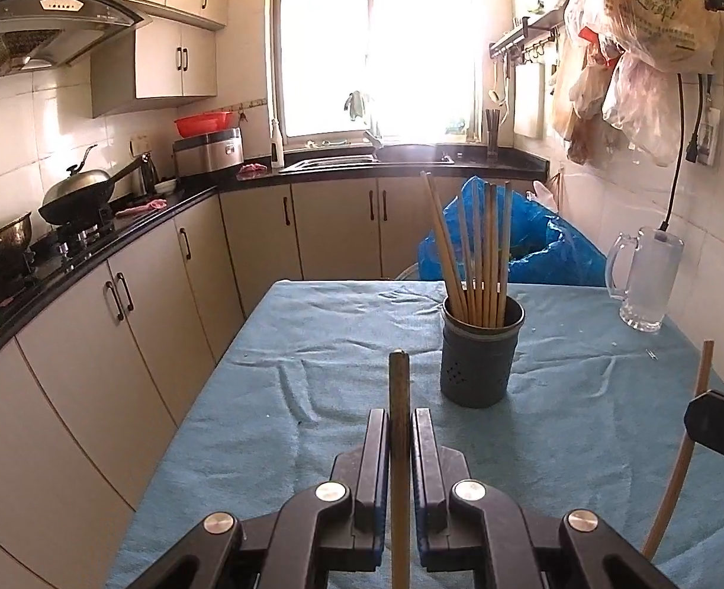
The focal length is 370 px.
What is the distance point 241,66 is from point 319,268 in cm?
130.2

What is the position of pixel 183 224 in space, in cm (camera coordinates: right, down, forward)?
(-69.5, -28.1, 128.0)

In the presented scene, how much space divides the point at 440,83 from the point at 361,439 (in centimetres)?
198.1

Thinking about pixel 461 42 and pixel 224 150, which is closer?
pixel 224 150

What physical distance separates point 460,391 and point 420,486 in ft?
0.95

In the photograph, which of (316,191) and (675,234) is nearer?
(675,234)

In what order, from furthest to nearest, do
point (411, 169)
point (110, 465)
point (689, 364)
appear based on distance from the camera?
1. point (411, 169)
2. point (110, 465)
3. point (689, 364)

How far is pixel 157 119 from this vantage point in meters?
1.66

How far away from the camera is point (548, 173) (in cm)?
129.5

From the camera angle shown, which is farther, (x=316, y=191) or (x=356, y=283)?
(x=316, y=191)

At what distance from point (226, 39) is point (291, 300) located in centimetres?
196.2

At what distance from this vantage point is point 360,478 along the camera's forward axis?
0.273ft

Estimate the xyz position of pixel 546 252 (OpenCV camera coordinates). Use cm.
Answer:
(34.8, -8.7, 62.7)

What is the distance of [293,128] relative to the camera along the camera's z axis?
1.99 metres

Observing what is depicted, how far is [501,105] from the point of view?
1573 mm

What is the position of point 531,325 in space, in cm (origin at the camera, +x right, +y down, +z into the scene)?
(24.1, 4.2, 47.8)

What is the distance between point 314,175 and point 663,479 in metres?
1.49

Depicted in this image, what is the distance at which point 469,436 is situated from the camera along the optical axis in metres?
0.32

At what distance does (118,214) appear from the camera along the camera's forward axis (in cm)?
119.3

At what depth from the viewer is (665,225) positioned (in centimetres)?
56.1

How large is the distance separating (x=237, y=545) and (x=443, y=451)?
61 millimetres

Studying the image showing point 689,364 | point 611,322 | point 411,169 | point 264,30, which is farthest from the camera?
point 264,30

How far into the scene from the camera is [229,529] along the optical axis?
63 millimetres
